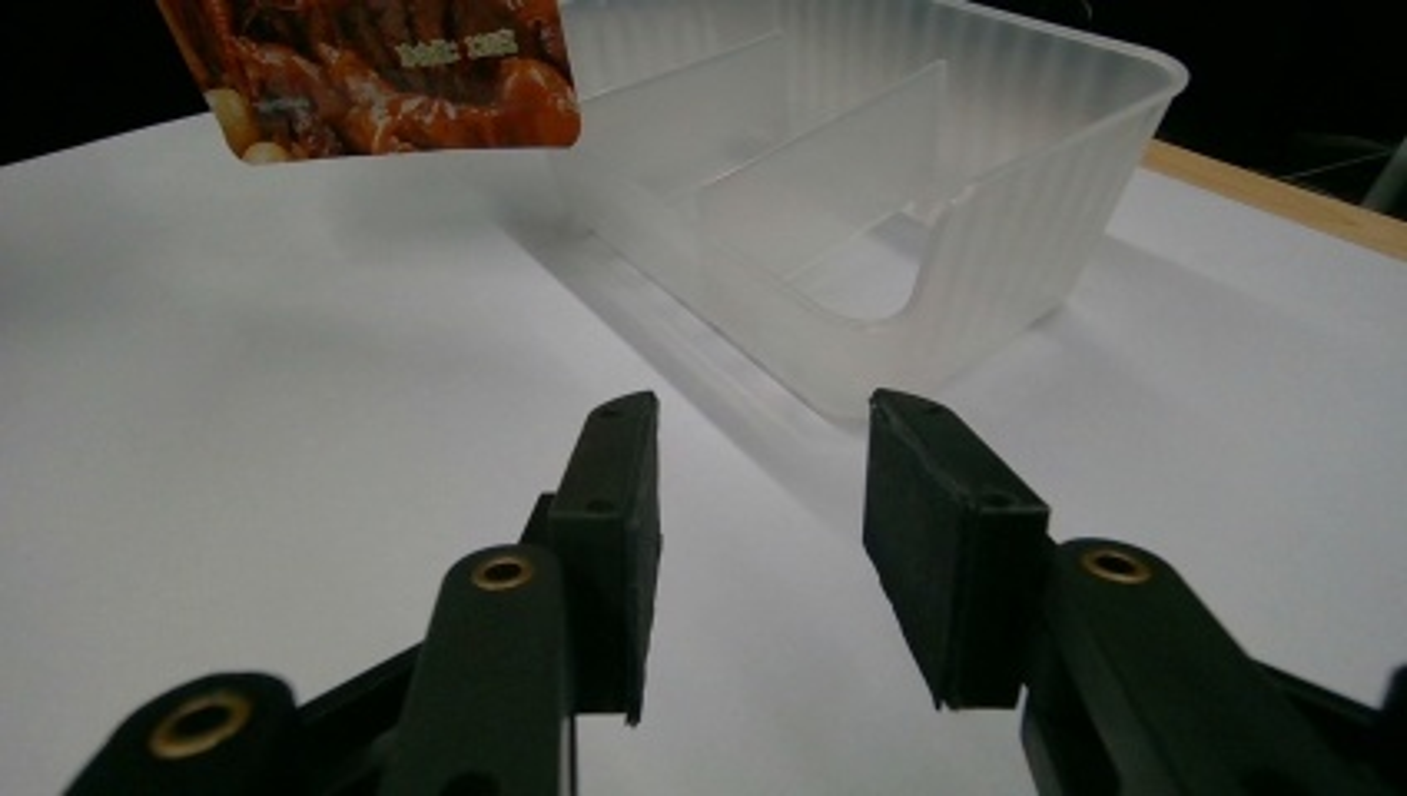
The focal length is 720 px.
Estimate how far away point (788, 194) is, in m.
0.283
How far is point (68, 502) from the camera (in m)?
0.244
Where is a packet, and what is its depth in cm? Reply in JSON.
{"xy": [333, 77], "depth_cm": 29.5}
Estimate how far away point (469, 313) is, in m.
0.308
